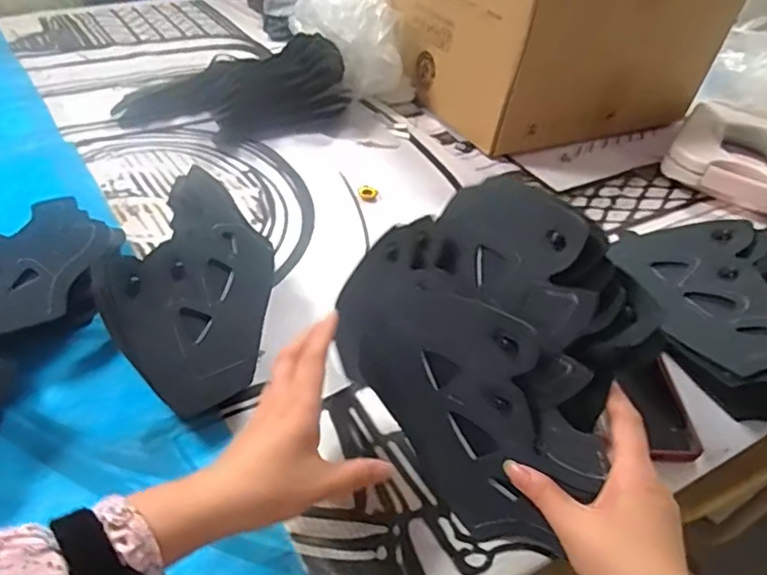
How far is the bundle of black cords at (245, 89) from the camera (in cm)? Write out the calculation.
Endpoints: (119, 126), (342, 56)
Actual size: about 29.0 cm
Apparent size = sqrt((342 - 119)^2 + (126 - 56)^2) = 234 px
Focal length: about 600 px
Depth = focal length * actual size / apparent size = 600 * 29.0 / 234 = 74.4 cm
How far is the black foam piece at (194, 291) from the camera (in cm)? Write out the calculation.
Endpoints: (106, 256), (224, 402)
Actual size: about 15.5 cm
Apparent size = sqrt((224 - 106)^2 + (402 - 256)^2) = 188 px
Depth = focal length * actual size / apparent size = 600 * 15.5 / 188 = 49.5 cm
